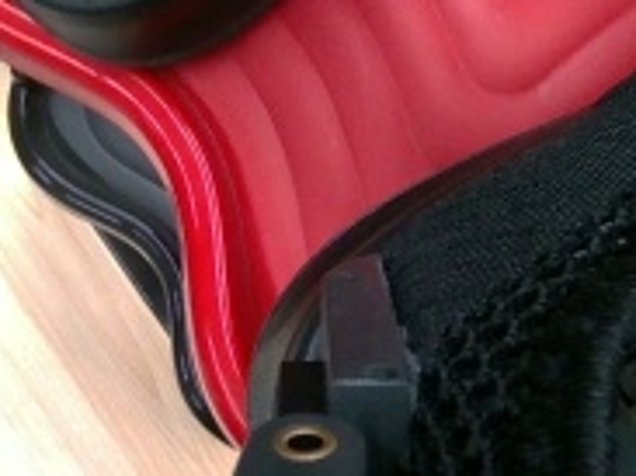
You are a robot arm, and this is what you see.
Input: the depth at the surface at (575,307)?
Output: about 3.1 inches
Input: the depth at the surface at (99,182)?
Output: about 16.7 inches
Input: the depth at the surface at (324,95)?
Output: about 8.4 inches
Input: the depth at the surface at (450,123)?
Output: about 8.1 inches
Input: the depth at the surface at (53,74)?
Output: about 8.9 inches
